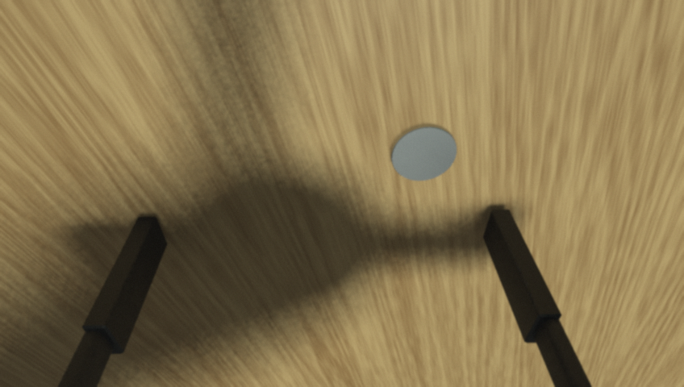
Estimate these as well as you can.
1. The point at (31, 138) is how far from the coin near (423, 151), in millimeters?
106 mm
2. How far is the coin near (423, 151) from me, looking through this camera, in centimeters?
11.4 cm
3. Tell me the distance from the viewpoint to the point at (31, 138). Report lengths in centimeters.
10.9 cm
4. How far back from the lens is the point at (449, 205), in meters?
0.131 m
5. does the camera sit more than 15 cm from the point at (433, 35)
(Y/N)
N
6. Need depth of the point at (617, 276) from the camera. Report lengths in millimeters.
158 mm
